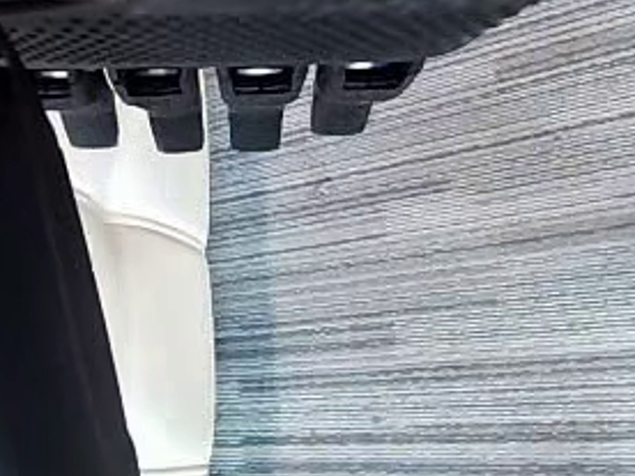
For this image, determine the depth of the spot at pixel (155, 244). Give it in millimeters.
Approx. 571 mm
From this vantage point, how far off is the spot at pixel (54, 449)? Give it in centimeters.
Approx. 5.8 cm
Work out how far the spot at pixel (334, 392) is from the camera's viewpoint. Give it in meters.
Approx. 0.668 m
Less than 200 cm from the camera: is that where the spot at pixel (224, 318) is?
Yes
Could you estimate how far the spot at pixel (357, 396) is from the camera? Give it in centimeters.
Approx. 66.1 cm
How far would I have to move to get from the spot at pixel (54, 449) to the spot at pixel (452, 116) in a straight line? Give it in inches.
Approx. 25.4 in
